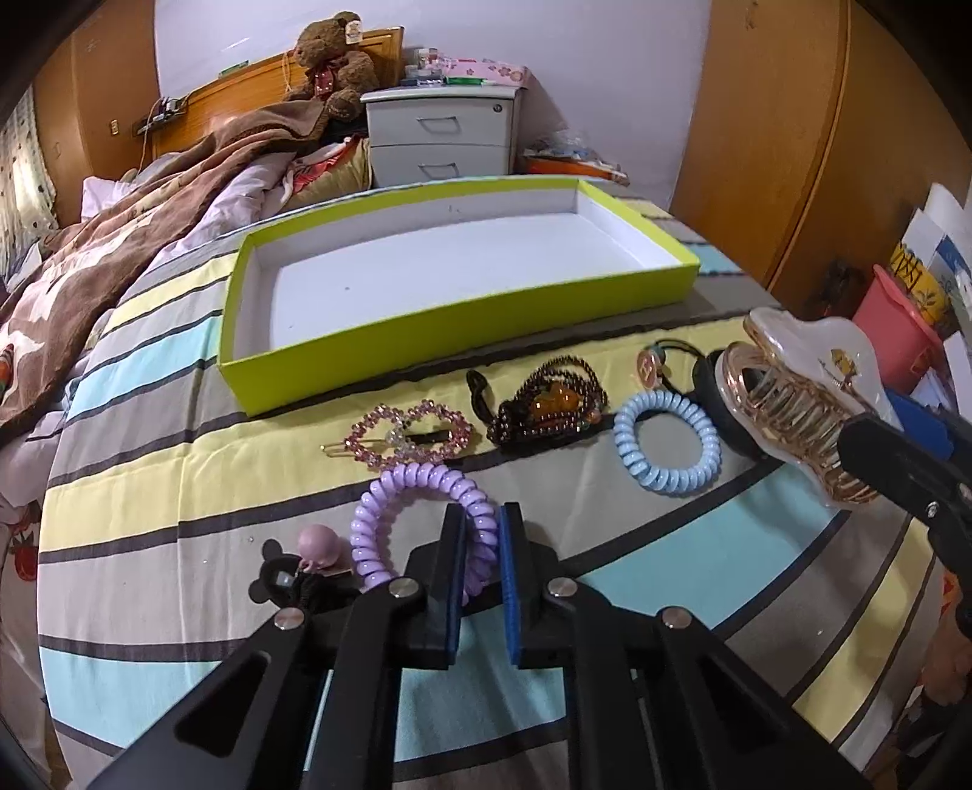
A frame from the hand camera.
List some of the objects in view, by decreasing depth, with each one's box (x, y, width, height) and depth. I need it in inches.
- white nightstand: [361, 86, 158, 101]; 29.8 in
- green white box lid: [218, 176, 481, 240]; 8.0 in
- brown beaded hair clip: [467, 355, 141, 92]; 6.1 in
- pink beaded hair clip: [321, 399, 152, 72]; 5.6 in
- blue spiral hair tie: [613, 390, 108, 103]; 5.4 in
- purple spiral hair tie: [349, 462, 149, 143]; 4.7 in

